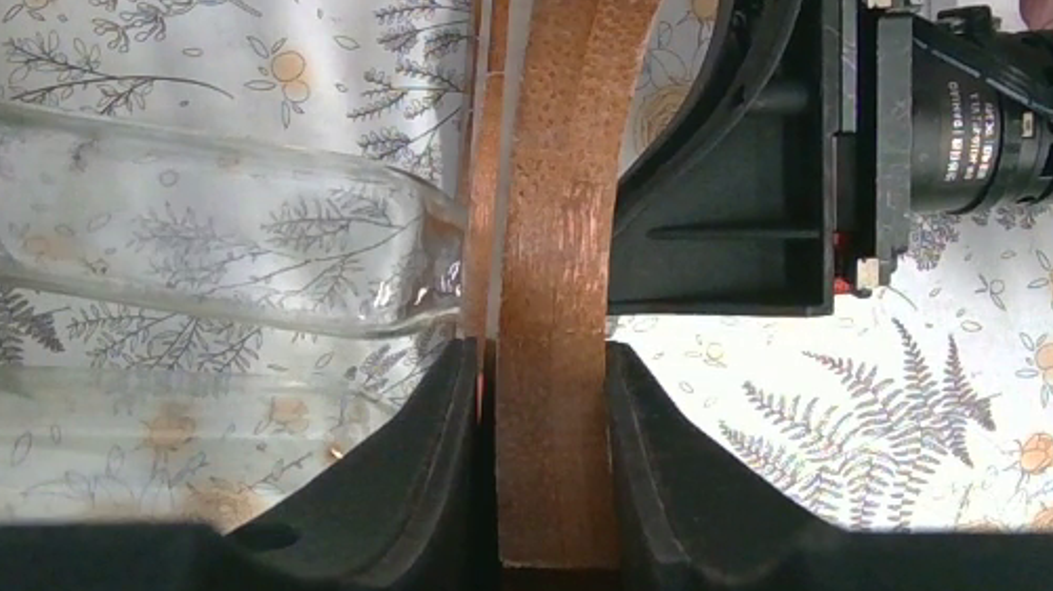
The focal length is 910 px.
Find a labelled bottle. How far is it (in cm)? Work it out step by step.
Pixel: (17, 194)
Opposite edges: (86, 298), (114, 121)
Apparent span = sqrt((114 - 86)^2 + (298 - 121)^2) = 179 px
Physical span: about 6.8 cm
Distance = focal length * physical span / apparent span = 910 * 6.8 / 179 = 34.6 cm
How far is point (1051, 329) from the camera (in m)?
0.405
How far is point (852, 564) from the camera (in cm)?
3.3
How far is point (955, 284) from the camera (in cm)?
39.6
